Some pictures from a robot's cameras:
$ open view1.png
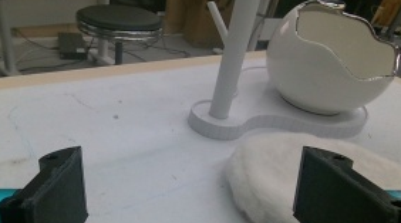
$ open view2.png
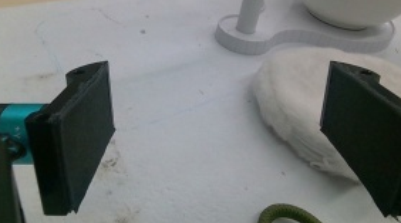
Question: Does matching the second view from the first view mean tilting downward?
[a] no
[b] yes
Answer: [b]

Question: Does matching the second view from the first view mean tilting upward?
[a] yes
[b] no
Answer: [b]

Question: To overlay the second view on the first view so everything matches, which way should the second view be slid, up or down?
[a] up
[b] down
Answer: [b]

